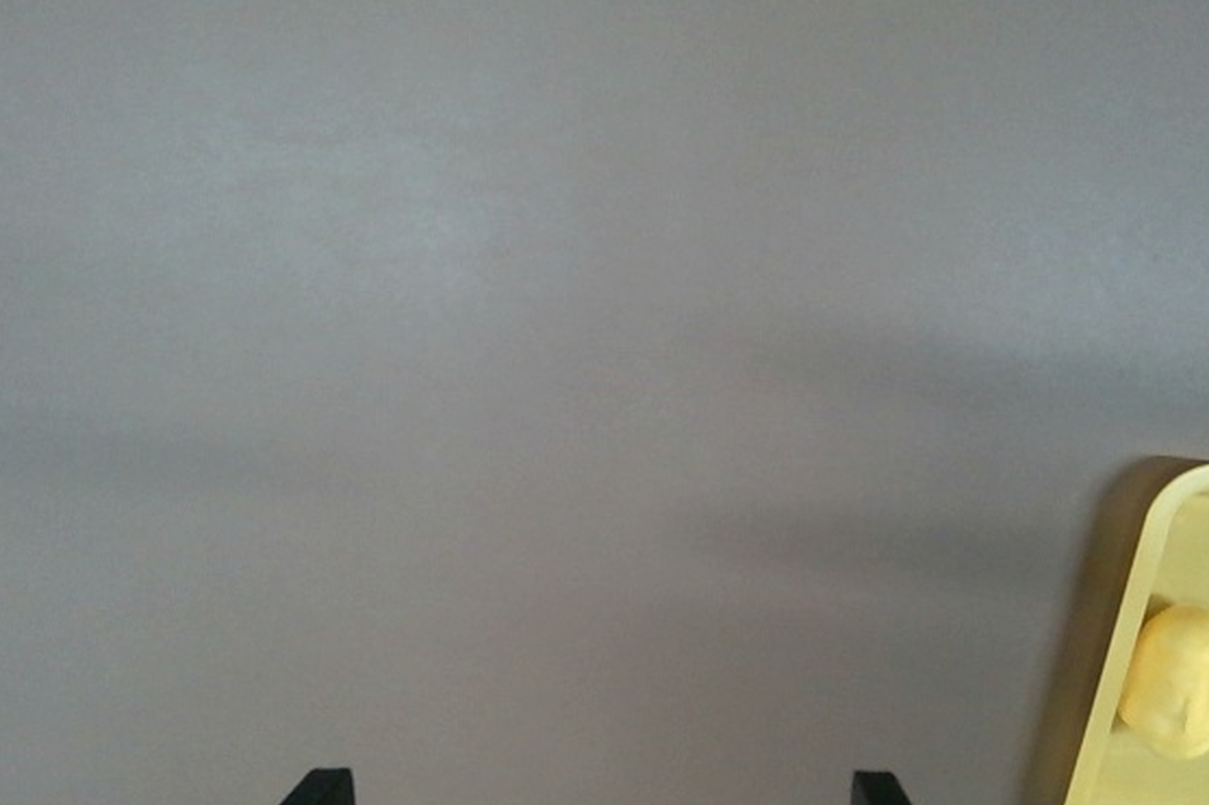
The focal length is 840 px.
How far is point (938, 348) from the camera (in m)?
0.457
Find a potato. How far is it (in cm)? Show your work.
Position in the image: (1181, 675)
Endpoints: (1161, 756), (1204, 608)
Apparent span = sqrt((1204 - 1161)^2 + (756 - 608)^2) = 154 px
True span ≈ 8.7 cm
Distance from the camera = focal length * true span / apparent span = 840 * 8.7 / 154 = 47.5 cm
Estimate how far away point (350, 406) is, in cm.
46.9
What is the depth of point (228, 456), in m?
0.478
